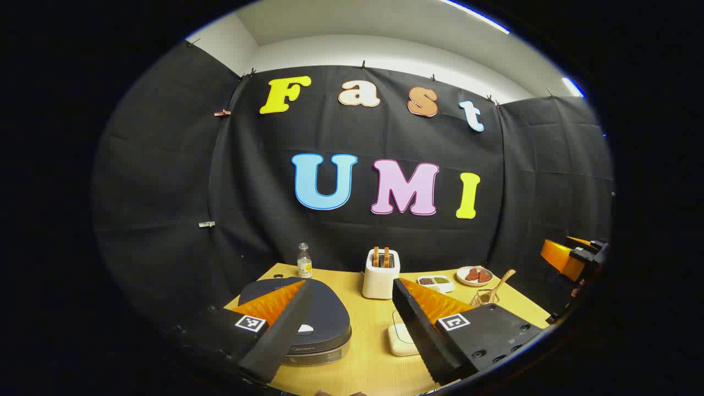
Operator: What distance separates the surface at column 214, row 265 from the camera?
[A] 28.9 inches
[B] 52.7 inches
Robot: A
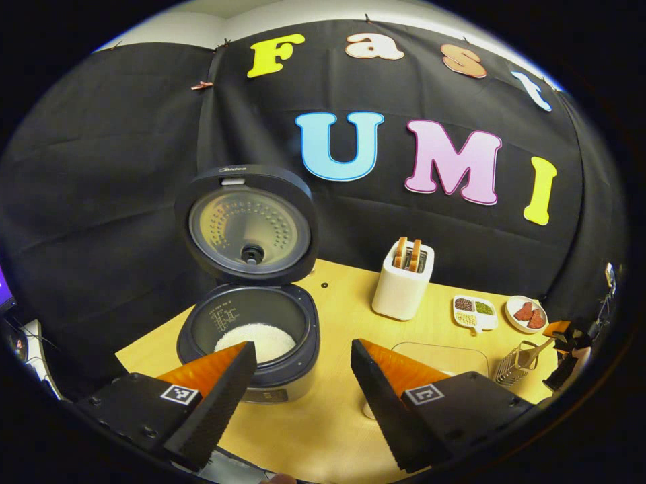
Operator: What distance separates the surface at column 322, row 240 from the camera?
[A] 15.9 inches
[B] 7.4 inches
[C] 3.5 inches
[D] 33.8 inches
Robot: D
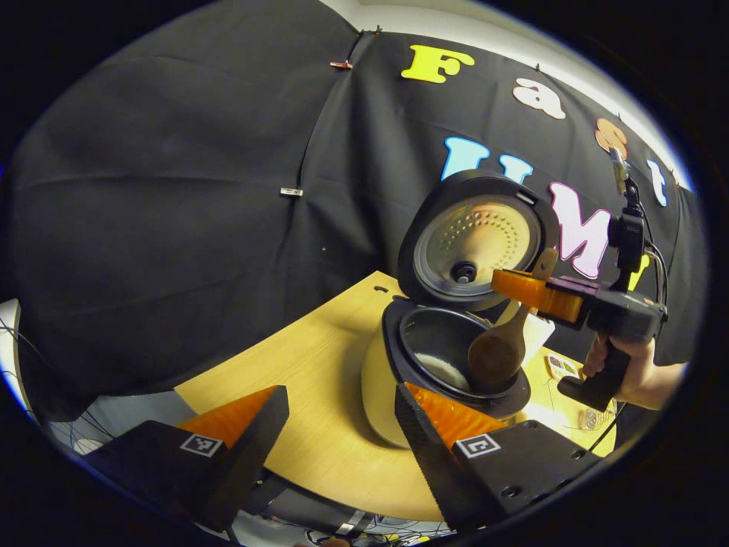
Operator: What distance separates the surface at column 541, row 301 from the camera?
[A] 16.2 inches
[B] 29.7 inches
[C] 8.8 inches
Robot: C
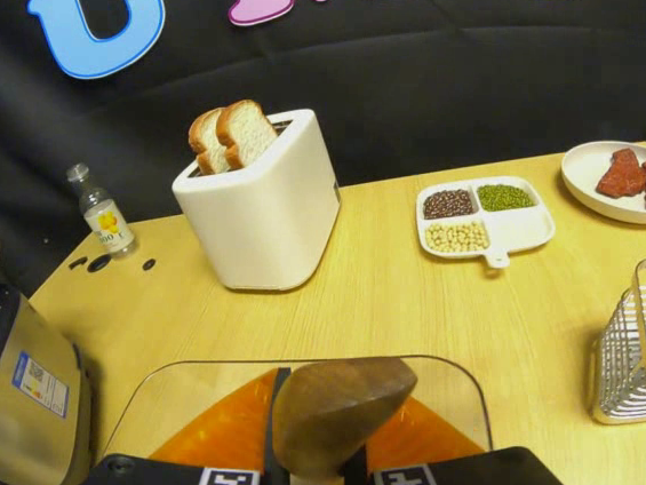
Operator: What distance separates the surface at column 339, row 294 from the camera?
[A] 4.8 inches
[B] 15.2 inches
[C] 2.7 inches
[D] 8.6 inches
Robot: B
